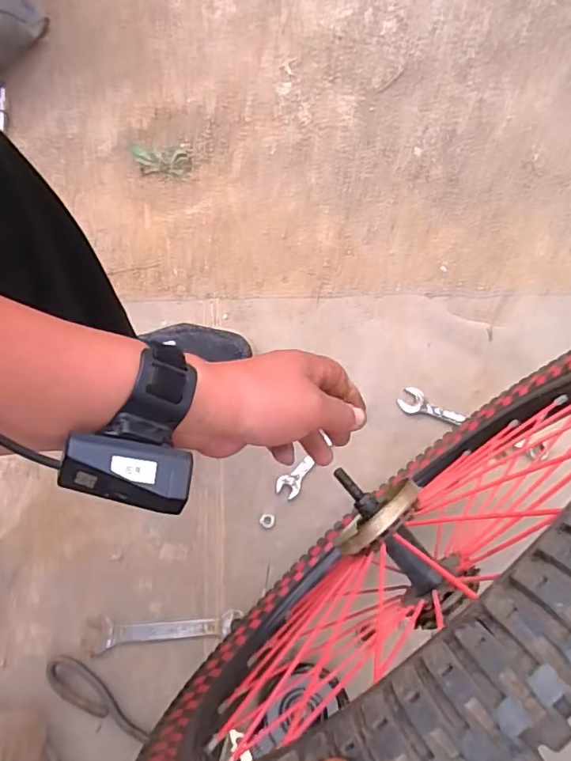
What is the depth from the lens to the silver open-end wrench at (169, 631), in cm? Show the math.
Edge pixels: (83, 639), (242, 616)
Physical size across the line of sight: about 18.1 cm
Apparent size = sqrt((242 - 83)^2 + (639 - 616)^2) = 161 px
Focal length: about 560 px
Depth = focal length * physical size / apparent size = 560 * 18.1 / 161 = 63.0 cm
